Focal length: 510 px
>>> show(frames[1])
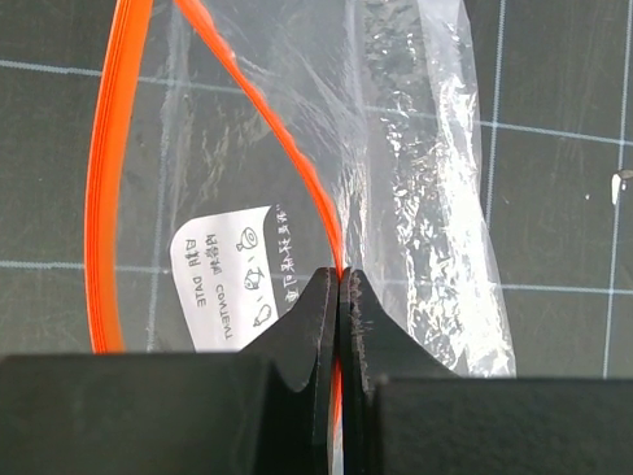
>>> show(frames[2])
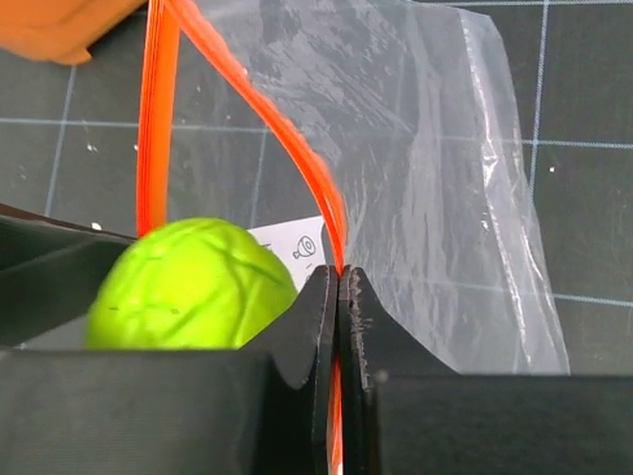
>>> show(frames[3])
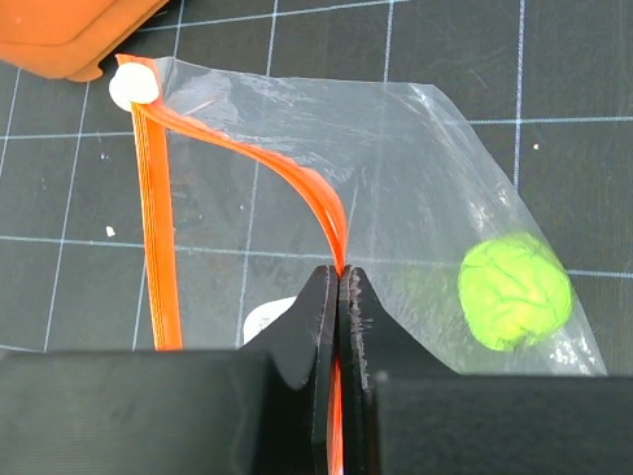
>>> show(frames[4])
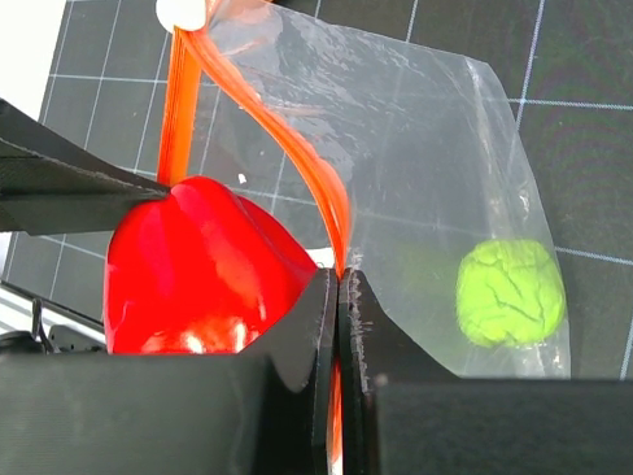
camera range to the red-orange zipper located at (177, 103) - 19.0 cm.
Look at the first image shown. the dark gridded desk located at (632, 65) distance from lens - 35.3 cm.
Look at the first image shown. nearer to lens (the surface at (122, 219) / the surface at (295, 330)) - The surface at (295, 330).
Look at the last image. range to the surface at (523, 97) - 38.4 cm.
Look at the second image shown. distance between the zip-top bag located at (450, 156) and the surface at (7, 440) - 37.0 cm.
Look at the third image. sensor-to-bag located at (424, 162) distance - 38.6 cm.
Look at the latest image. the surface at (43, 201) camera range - 17.7 cm.
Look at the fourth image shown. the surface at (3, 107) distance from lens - 15.6 cm.
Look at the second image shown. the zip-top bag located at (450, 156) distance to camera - 37.5 cm.
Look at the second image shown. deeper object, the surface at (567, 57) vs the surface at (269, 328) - The surface at (567, 57).
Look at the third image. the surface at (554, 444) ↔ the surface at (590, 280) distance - 34.7 cm.
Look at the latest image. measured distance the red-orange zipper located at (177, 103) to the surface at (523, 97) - 29.4 cm.
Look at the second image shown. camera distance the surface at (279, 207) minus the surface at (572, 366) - 7.7 cm.
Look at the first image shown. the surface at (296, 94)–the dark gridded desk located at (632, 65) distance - 25.1 cm.
